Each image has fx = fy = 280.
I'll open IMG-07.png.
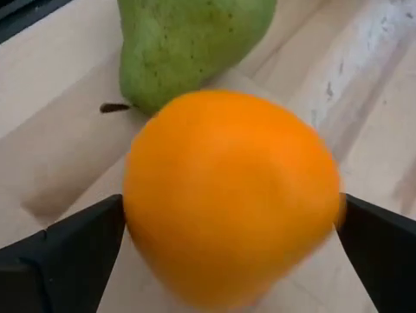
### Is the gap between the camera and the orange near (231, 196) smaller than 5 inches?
Yes.

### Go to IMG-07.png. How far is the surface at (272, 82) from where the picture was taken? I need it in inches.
6.8

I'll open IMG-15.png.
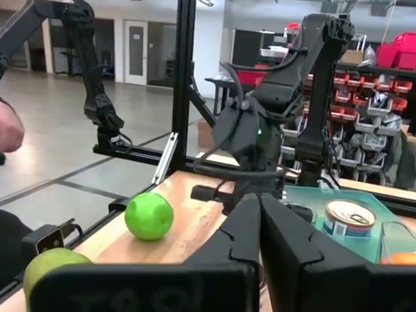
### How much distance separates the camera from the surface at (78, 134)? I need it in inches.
145.0

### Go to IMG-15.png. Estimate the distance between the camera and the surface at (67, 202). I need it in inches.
83.8

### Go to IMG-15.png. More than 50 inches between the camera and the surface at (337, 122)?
Yes.

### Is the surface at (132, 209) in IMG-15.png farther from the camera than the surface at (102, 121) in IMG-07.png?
Yes.

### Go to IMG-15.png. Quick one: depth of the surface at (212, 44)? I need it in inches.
182.8

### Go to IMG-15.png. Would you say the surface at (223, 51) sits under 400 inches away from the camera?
Yes.

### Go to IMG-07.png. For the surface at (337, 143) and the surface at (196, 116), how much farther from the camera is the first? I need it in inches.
3.2

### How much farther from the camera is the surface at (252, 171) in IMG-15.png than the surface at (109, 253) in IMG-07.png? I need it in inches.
12.1

